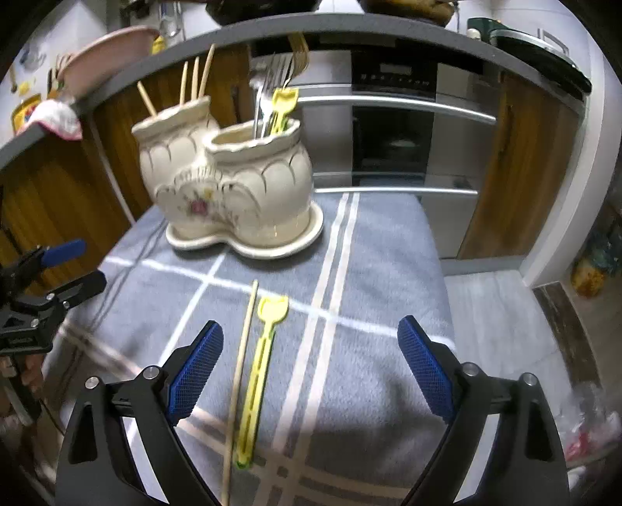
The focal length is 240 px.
- what is distance of the loose wooden chopstick to the camera
Measure in m. Roughly is fine.
- around 0.15 m
- What's the as-the-crow-flies distance from the spot at <115, 255> to the loose yellow utensil seen at <264, 357>? Measure in m. Roughly is fine.
- around 0.28 m
- At which pixel can you see a cream ceramic double-pot holder, and how far away, in m?
- <233, 182>, 0.16 m
